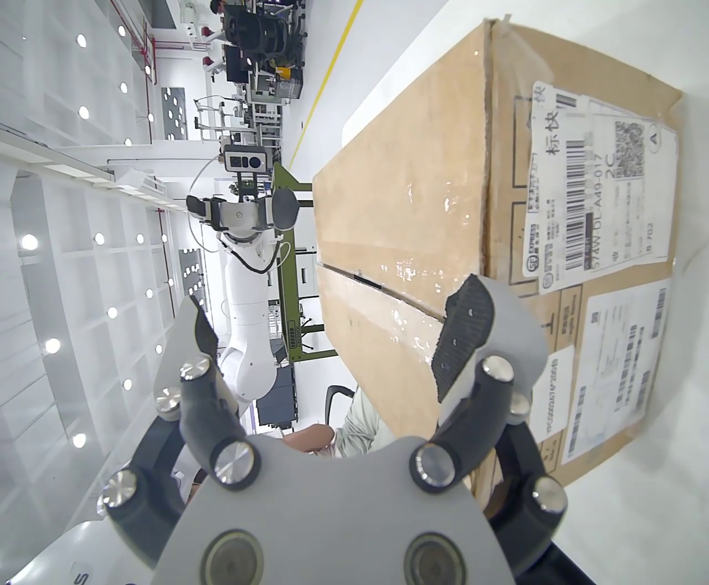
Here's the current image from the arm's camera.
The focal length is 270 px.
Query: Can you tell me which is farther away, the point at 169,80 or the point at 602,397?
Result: The point at 169,80.
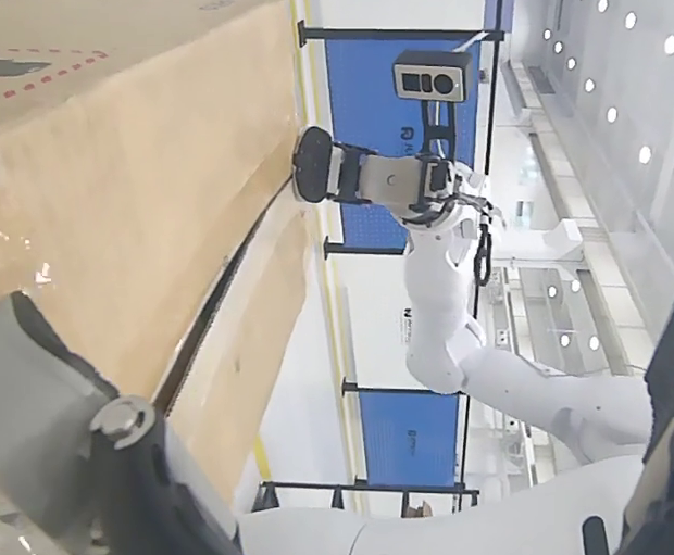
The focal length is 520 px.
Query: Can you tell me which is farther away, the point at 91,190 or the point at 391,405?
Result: The point at 391,405.
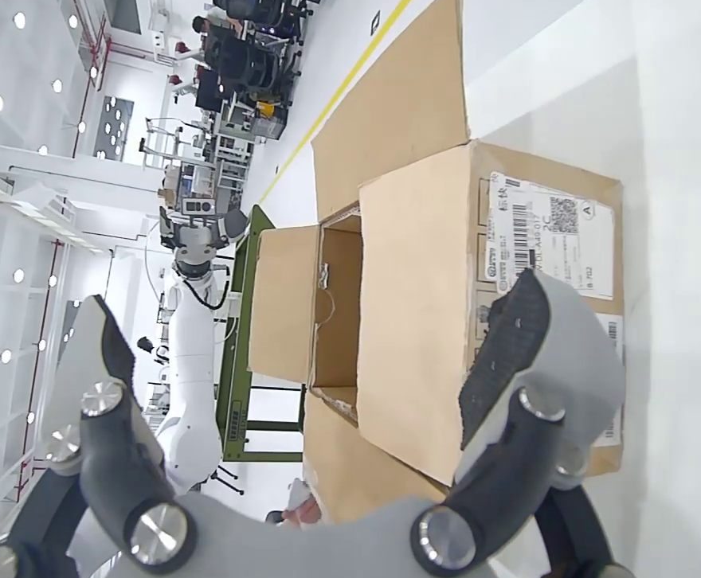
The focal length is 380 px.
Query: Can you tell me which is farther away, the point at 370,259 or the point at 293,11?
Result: The point at 293,11.
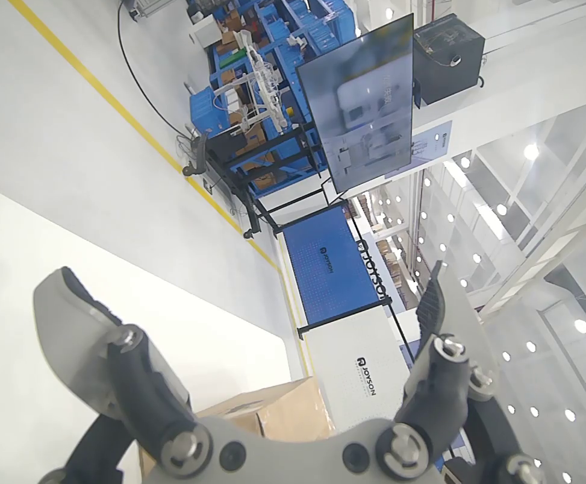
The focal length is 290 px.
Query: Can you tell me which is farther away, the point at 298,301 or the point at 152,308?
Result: The point at 298,301.
